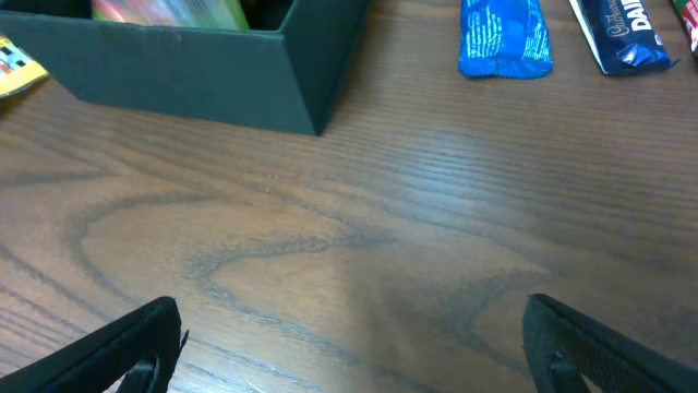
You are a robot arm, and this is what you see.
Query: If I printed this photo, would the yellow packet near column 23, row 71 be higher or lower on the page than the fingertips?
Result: Higher.
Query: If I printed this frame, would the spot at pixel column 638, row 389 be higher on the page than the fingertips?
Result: No.
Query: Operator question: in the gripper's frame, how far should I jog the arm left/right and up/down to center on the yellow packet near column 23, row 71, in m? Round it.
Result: Left: 0.27 meters, then up: 0.04 meters.
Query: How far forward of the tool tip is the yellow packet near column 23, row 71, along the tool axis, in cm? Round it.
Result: 24 centimeters.
